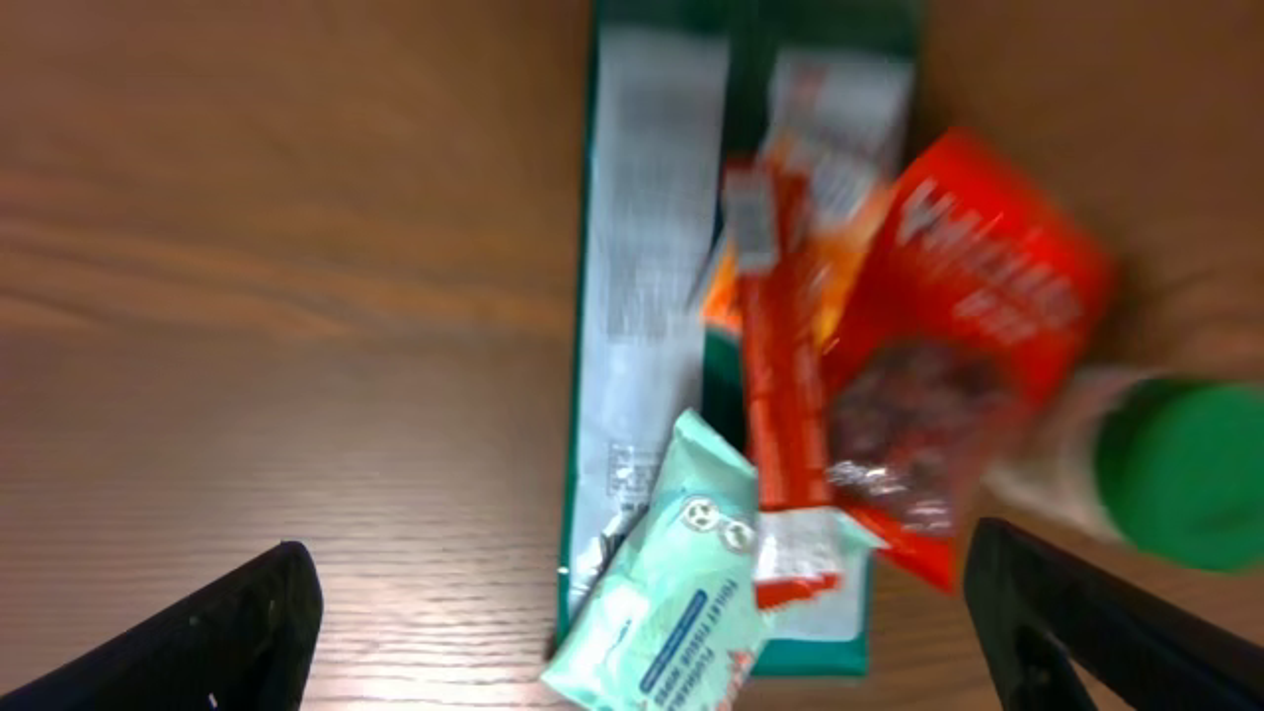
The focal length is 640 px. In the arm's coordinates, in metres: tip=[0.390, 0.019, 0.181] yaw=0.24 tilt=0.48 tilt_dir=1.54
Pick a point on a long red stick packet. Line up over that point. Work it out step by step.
Long red stick packet: pixel (765, 194)
Going straight down, the gripper lands at: (569, 450)
Error right in the picture ≈ 0.067 m
Error up in the picture ≈ 0.096 m
Picture right, in the arm's axes = (cos(yaw), sin(yaw)) = (cos(0.24), sin(0.24)) = (0.971, 0.238)
Picture up, in the arm's axes = (-sin(yaw), cos(yaw)) = (-0.238, 0.971)
Move = error right × picture right + error up × picture up = 0.067 × (0.971, 0.238) + 0.096 × (-0.238, 0.971) = (0.042, 0.109) m
Target = tip + move = (0.390, 0.019) + (0.042, 0.109) = (0.432, 0.128) m
Length of the move = √(0.042² + 0.109²) = 0.117 m
Lined up already (within 0.02 m)? 0.117 ≥ 0.02, so no
